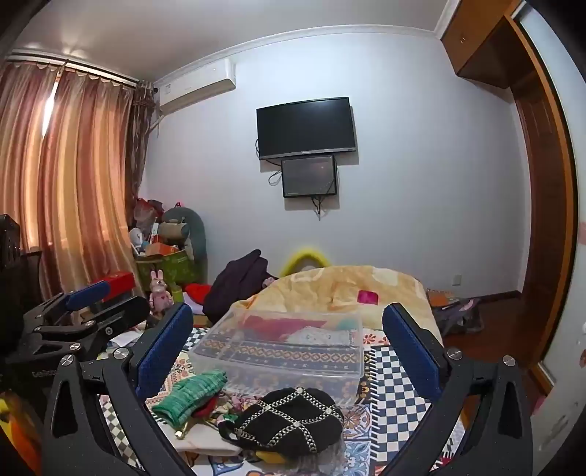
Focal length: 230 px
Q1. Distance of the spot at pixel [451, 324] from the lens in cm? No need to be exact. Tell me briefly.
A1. 115 centimetres or so.

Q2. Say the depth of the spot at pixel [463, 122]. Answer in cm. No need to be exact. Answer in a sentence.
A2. I'd estimate 122 centimetres.

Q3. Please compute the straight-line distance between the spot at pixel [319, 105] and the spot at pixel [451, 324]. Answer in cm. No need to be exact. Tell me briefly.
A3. Straight line: 182 centimetres.

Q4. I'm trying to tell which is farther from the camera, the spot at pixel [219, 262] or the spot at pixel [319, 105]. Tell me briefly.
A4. The spot at pixel [219, 262].

